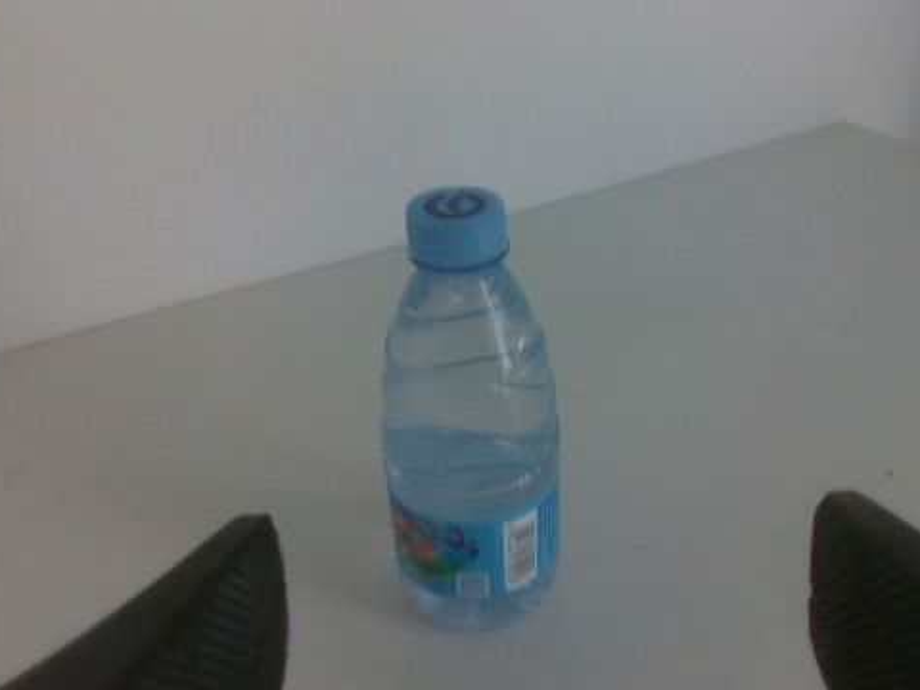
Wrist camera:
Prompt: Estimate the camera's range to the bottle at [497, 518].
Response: 31.1 cm

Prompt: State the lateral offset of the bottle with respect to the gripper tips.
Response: 1.4 cm to the left

